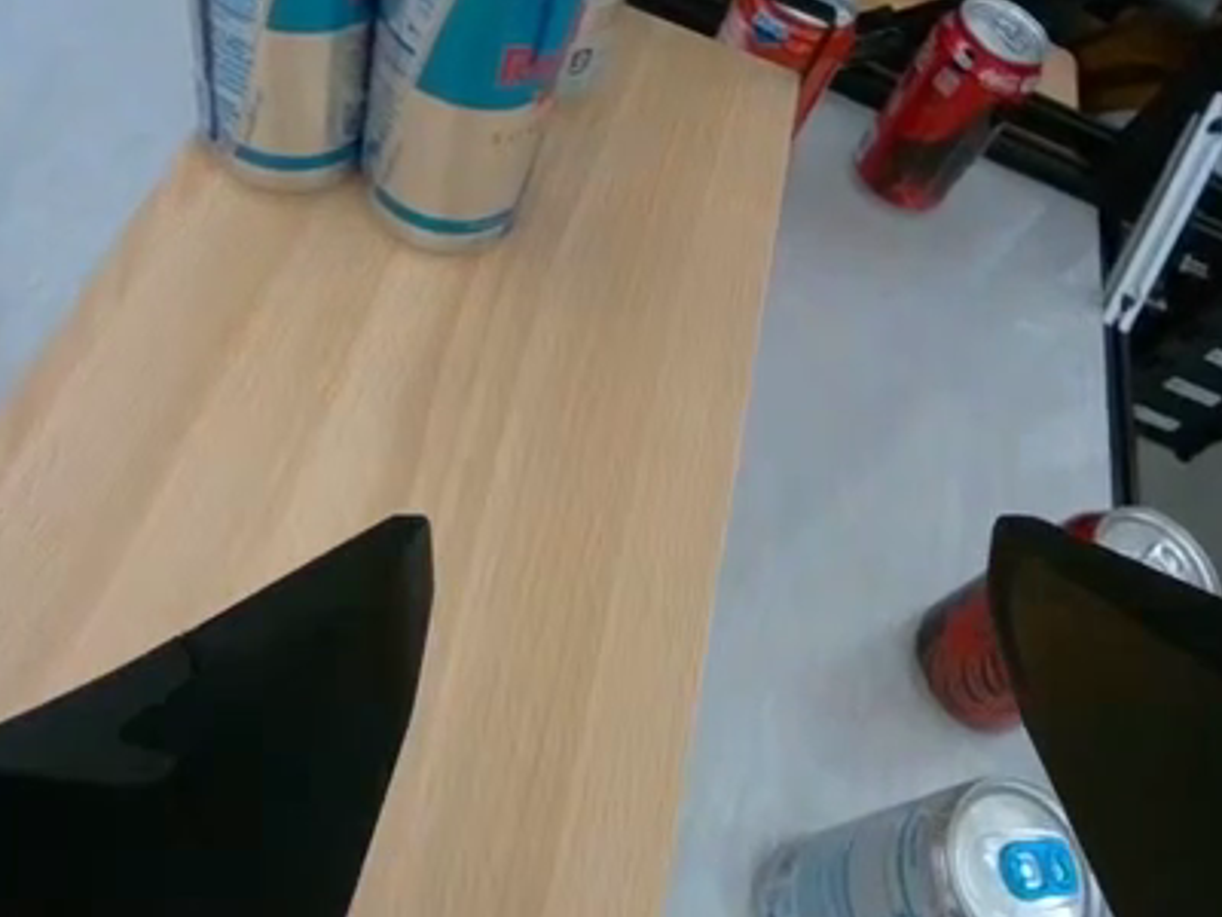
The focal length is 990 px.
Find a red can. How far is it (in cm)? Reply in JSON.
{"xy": [982, 56], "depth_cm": 52.6}
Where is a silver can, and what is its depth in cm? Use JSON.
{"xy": [966, 857], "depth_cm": 27.5}
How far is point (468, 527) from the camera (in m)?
0.268
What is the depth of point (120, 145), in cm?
47.5
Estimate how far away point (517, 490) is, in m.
0.278
